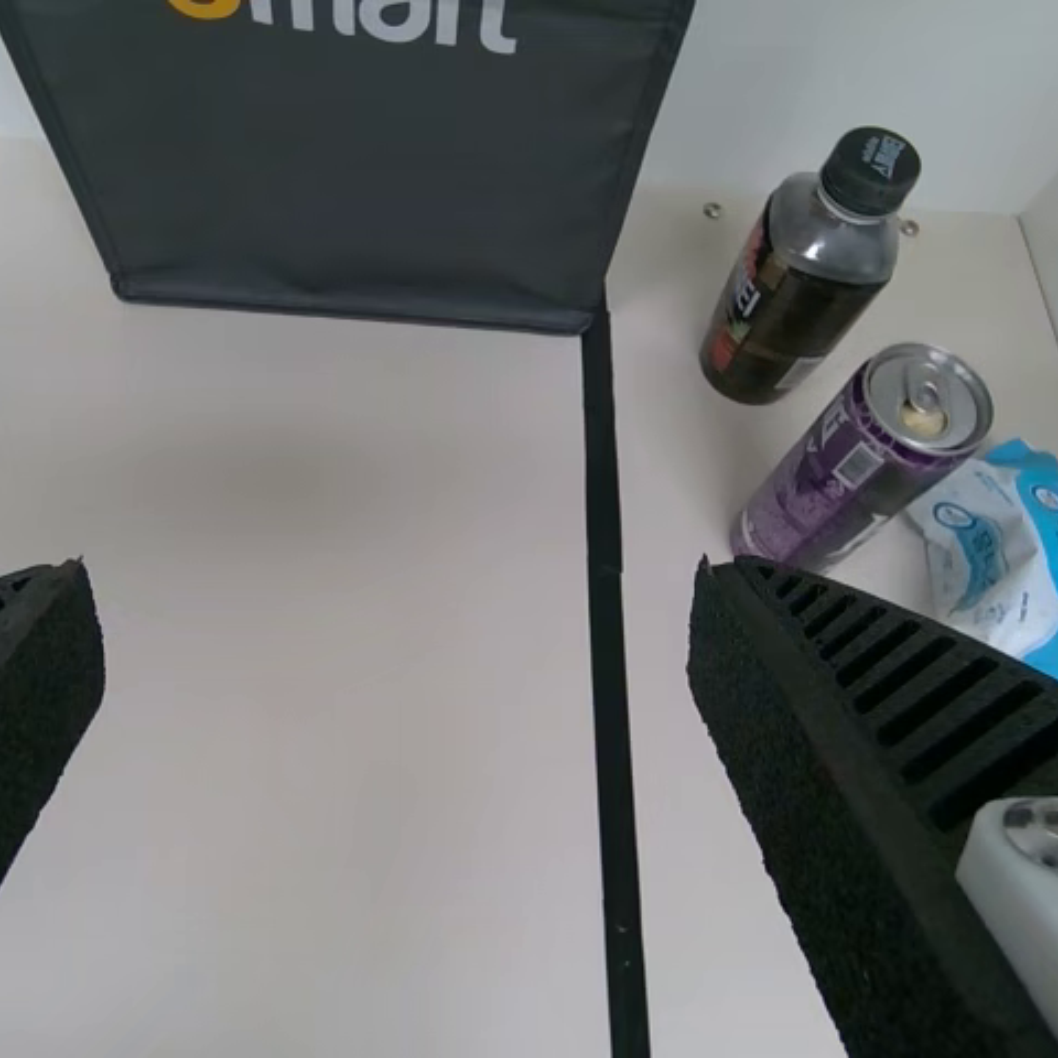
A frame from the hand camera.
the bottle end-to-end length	16.7 centimetres.
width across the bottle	7.1 centimetres.
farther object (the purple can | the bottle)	The bottle.
